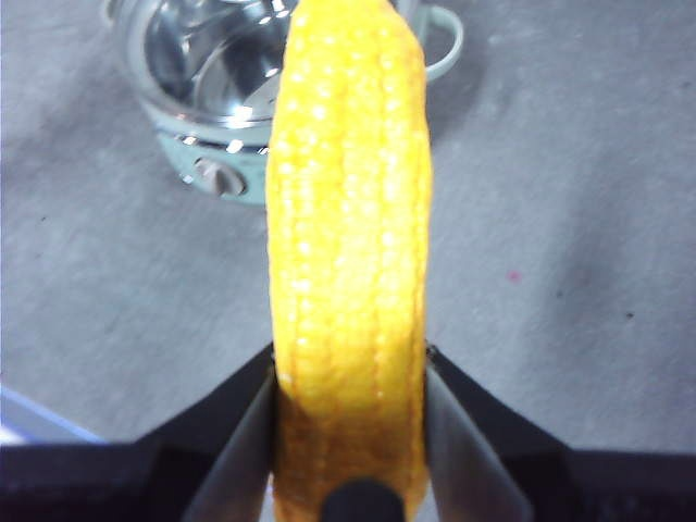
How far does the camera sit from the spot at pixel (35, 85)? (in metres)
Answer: Somewhere near 0.562 m.
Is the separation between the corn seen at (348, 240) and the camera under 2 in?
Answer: no
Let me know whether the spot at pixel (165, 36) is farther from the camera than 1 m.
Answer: no
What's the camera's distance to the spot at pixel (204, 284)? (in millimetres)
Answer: Somewhere near 435 mm.
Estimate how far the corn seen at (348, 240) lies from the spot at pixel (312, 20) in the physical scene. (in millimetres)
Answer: Looks like 45 mm.
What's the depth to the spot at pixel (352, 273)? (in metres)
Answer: About 0.097 m.
